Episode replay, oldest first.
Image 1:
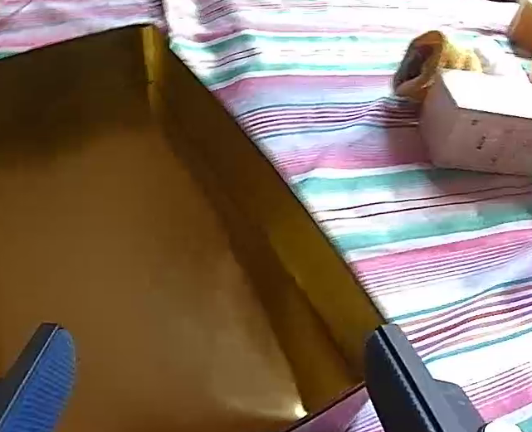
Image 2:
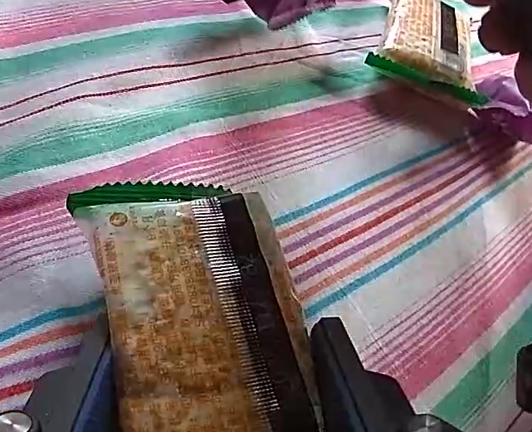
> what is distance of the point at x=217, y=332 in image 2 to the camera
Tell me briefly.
Maybe 11.1 centimetres.
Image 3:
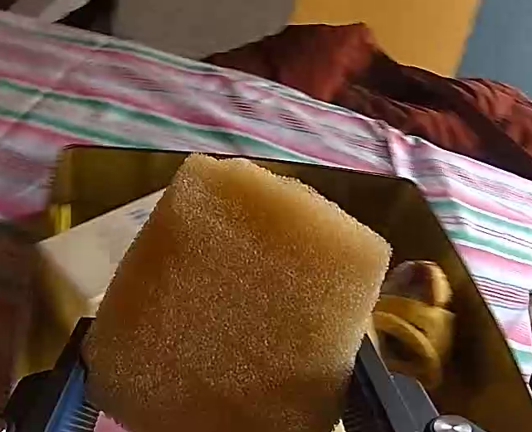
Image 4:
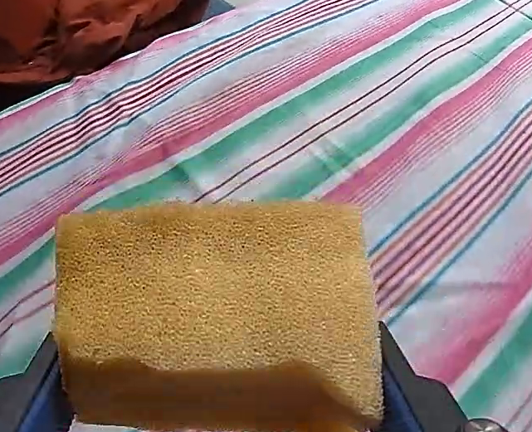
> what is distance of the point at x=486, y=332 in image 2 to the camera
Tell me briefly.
Around 17.8 centimetres.
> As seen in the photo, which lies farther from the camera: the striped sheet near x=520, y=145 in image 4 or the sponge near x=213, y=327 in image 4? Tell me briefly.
The striped sheet, by depth.
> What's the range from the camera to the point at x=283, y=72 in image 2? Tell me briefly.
22.3 centimetres, roughly.
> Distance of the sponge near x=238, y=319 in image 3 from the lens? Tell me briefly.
Roughly 10.9 centimetres.
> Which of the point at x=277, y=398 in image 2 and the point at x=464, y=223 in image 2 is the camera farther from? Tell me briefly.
The point at x=464, y=223 in image 2.
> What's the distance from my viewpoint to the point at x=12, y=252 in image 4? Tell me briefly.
23.3 centimetres or so.
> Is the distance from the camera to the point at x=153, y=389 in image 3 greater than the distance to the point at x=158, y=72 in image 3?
no
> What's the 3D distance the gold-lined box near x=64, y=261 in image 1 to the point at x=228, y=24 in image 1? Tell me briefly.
Straight line: 28.0 centimetres.
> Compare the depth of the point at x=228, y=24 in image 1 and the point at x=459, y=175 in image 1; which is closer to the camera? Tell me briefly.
The point at x=459, y=175 in image 1 is nearer.
